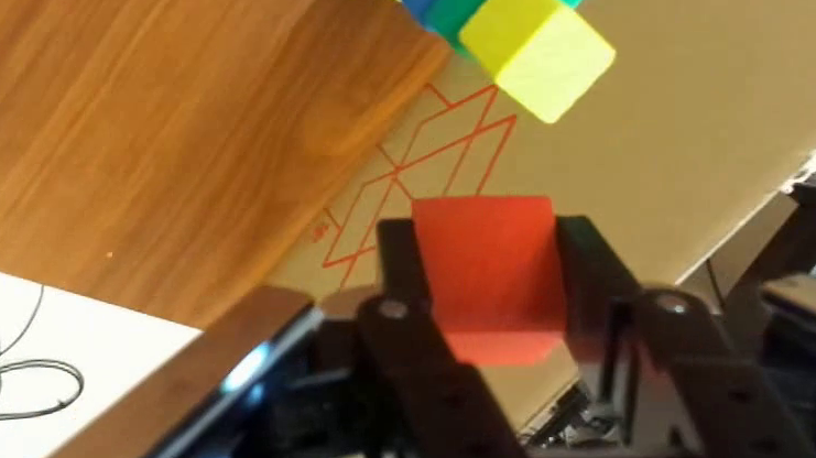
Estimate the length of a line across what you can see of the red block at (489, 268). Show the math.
Real span ≈ 3.5 cm
Opposite edges: (481, 196), (502, 366)
Apparent span = sqrt((502 - 481)^2 + (366 - 196)^2) = 171 px
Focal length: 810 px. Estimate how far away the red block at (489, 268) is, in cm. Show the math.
Depth = focal length * real span / apparent span = 810 * 3.5 / 171 = 16.6 cm
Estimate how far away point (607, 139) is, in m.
0.399
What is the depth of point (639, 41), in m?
0.401
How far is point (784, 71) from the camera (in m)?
0.355
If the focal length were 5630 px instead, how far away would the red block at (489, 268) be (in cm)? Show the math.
Depth = focal length * real span / apparent span = 5630 * 3.5 / 171 = 115.2 cm
